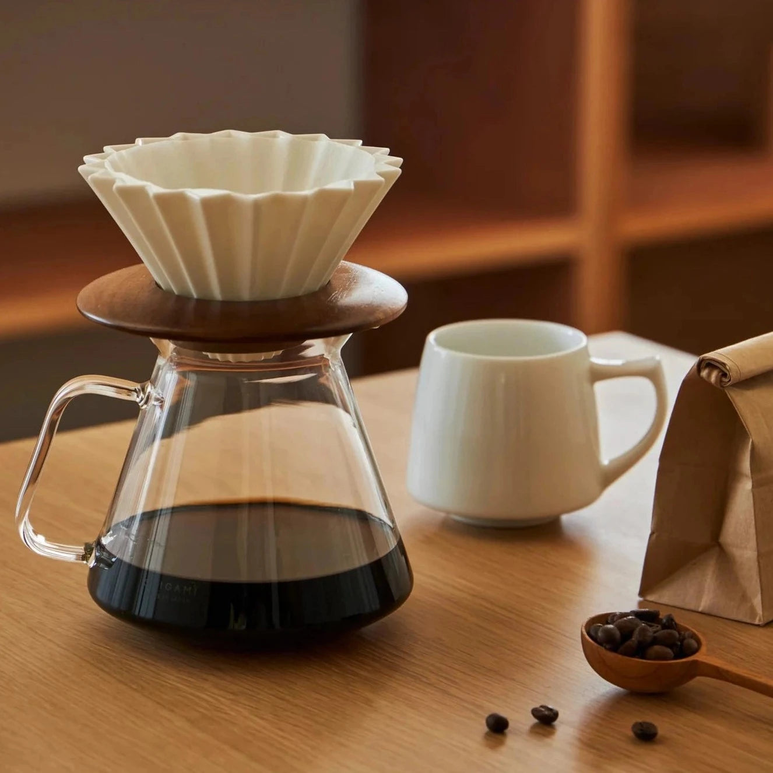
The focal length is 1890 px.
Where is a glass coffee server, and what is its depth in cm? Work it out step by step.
Location: (239, 467)
Opposite edges: (230, 303), (252, 643)
Apparent span = sqrt((252 - 230)^2 + (643 - 303)^2) = 341 px
Physical span ≈ 12.2 cm
Distance = focal length * physical span / apparent span = 1890 * 12.2 / 341 = 67.6 cm
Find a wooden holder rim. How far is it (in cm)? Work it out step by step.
Location: (243, 318)
Opposite edges: (81, 311), (403, 308)
Apparent span = sqrt((403 - 81)^2 + (311 - 308)^2) = 322 px
Physical span ≈ 11.1 cm
Distance = focal length * physical span / apparent span = 1890 * 11.1 / 322 = 65.2 cm
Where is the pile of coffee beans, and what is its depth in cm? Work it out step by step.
Location: (644, 635)
Opposite edges: (590, 628), (699, 645)
Apparent span = sqrt((699 - 590)^2 + (645 - 628)^2) = 110 px
Physical span ≈ 4.0 cm
Distance = focal length * physical span / apparent span = 1890 * 4.0 / 110 = 68.7 cm
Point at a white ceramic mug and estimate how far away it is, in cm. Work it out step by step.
Location: (515, 421)
Opposite edges: (410, 447), (663, 384)
Apparent span = sqrt((663 - 410)^2 + (447 - 384)^2) = 261 px
Physical span ≈ 11.0 cm
Distance = focal length * physical span / apparent span = 1890 * 11.0 / 261 = 79.7 cm
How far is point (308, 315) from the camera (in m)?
0.644
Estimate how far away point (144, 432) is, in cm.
69.6
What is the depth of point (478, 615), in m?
0.732
